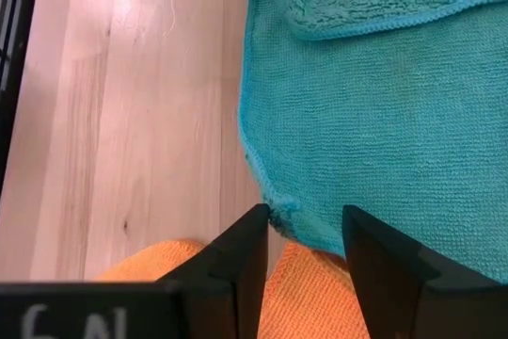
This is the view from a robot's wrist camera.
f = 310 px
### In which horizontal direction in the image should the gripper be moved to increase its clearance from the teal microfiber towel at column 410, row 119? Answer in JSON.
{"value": "left"}

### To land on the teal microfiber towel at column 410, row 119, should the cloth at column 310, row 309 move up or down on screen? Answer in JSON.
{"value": "up"}

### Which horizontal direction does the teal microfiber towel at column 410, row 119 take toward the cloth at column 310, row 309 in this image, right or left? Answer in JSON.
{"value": "left"}

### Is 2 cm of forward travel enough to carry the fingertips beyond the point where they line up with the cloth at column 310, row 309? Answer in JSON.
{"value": true}

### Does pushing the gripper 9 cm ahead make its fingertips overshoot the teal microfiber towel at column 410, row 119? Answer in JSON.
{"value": true}

